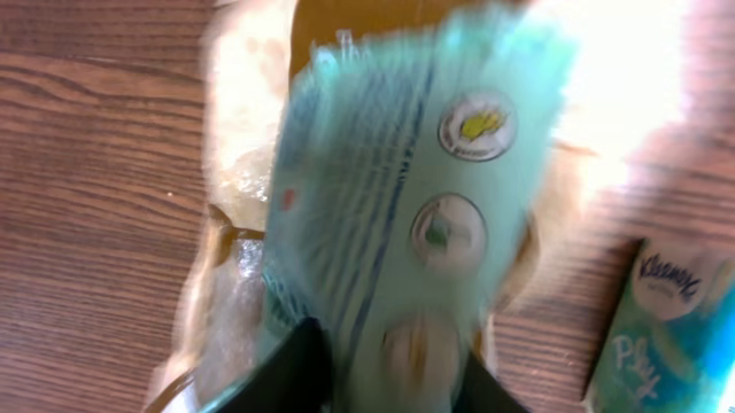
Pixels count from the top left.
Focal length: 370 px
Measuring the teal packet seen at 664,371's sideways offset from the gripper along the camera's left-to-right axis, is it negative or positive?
positive

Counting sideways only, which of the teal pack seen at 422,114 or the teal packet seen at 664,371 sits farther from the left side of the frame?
the teal packet

